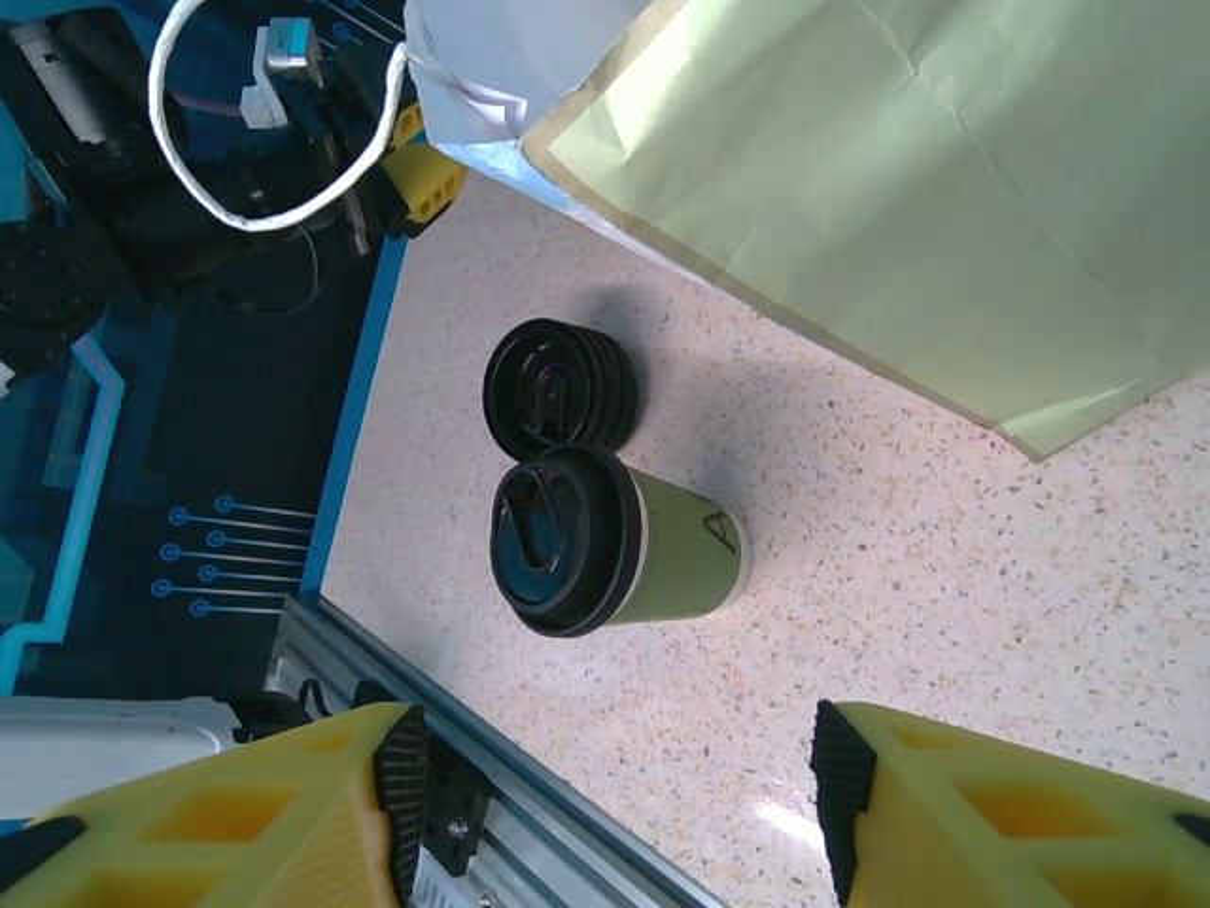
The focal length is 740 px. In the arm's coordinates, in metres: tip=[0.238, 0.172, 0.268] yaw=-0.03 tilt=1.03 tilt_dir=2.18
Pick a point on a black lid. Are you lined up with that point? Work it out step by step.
Black lid: at (564, 511)
Where the gripper would land if it went straight down: (1114, 700)
Error right in the image ≈ -0.165 m
Error up in the image ≈ 0.080 m
Image right, in the arm's axes = (cos(yaw), sin(yaw)) = (cos(-0.03), sin(-0.03)) = (1.000, -0.030)
Image up, in the arm's axes = (-sin(yaw), cos(yaw)) = (0.030, 1.000)
Move = error right × image right + error up × image up = -0.165 × (1.000, -0.030) + 0.080 × (0.030, 1.000) = (-0.163, 0.085) m
Goal = tip + move = (0.238, 0.172) + (-0.163, 0.085) = (0.075, 0.257) m
Length of the move = √((-0.163)² + 0.085²) = 0.184 m
Lined up (within 0.02 m)? 0.184 ≥ 0.02, so no
